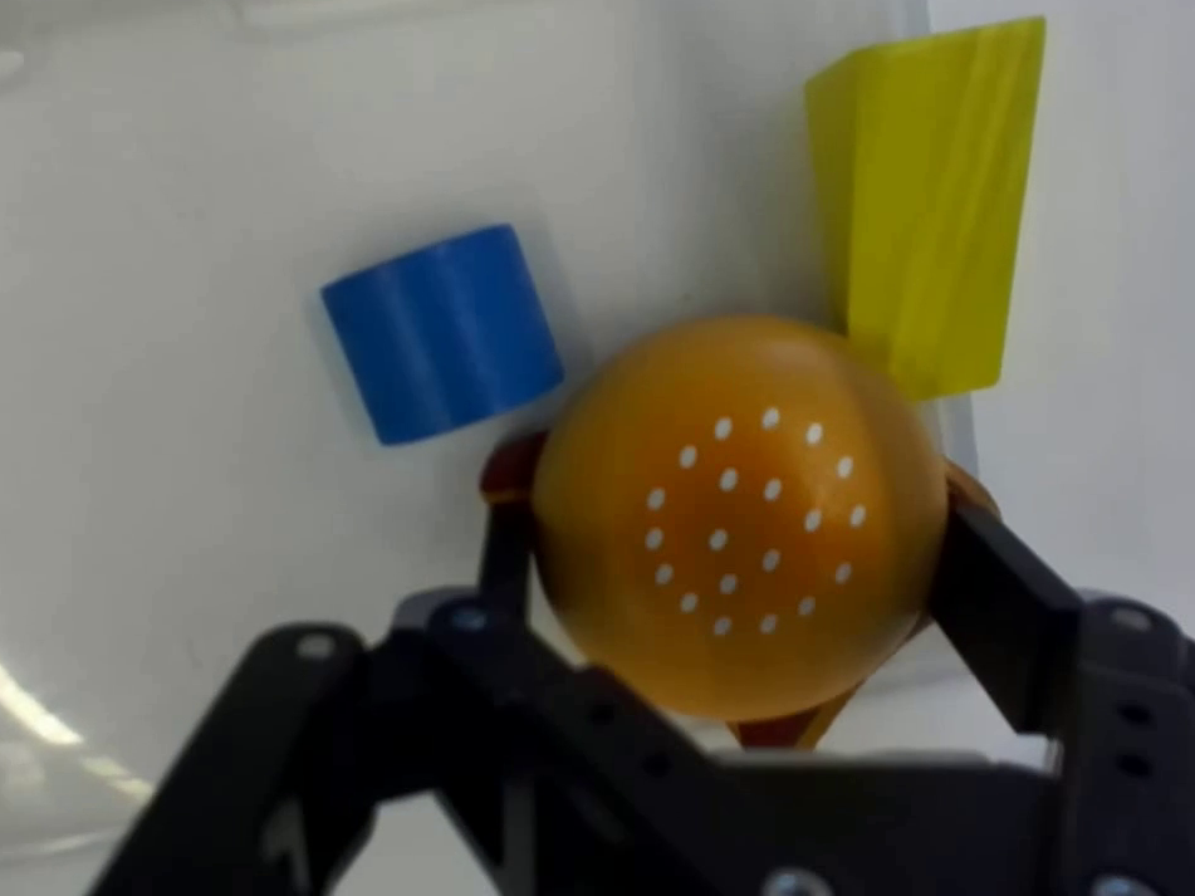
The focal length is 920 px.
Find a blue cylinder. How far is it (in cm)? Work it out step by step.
Position in the image: (445, 334)
Endpoints: (351, 370), (539, 303)
Apparent size = sqrt((539 - 351)^2 + (370 - 303)^2) = 200 px
Real size: about 3.3 cm
Depth = focal length * real size / apparent size = 920 * 3.3 / 200 = 15.2 cm
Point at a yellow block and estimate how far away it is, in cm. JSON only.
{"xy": [930, 204], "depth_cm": 14.4}
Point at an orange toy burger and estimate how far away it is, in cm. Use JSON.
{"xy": [744, 419], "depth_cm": 14.2}
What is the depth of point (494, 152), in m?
0.166
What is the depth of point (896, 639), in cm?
15.0
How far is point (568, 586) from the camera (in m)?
0.151
